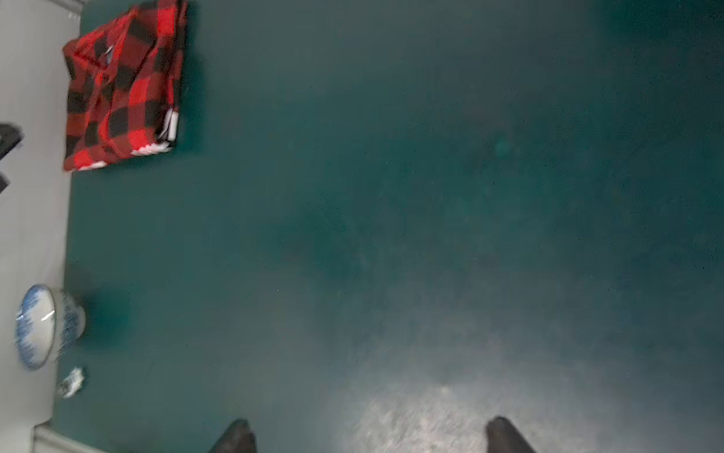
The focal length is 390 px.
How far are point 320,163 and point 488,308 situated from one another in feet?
0.73

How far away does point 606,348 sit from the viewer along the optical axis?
0.29 metres

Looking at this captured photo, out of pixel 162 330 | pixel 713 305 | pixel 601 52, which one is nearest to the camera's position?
pixel 713 305

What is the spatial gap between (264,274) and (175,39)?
355 millimetres

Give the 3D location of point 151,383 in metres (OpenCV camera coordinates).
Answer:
(-0.288, 0.201, 0.538)

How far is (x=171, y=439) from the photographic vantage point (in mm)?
508

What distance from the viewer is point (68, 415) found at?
634 mm

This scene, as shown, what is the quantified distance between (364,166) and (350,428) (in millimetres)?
241

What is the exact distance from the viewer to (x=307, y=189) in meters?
0.43

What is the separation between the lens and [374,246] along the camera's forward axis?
38.7 centimetres

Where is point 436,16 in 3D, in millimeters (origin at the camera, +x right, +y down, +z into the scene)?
(72, -191, 377)

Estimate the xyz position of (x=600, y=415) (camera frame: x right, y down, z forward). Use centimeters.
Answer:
(17.2, 12.7, 28.5)

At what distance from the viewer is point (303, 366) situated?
416 mm

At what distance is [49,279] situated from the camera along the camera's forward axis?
69.8 cm

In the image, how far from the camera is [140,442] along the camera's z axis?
540 mm

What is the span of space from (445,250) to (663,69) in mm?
204

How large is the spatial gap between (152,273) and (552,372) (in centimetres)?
51.5

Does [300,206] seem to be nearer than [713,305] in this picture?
No

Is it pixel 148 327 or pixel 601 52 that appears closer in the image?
pixel 601 52

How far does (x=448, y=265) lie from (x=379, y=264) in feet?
0.23

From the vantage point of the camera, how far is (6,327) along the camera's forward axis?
2.122 ft

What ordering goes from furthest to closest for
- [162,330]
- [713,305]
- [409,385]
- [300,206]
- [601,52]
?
1. [162,330]
2. [300,206]
3. [409,385]
4. [601,52]
5. [713,305]

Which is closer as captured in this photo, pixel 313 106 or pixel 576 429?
pixel 576 429
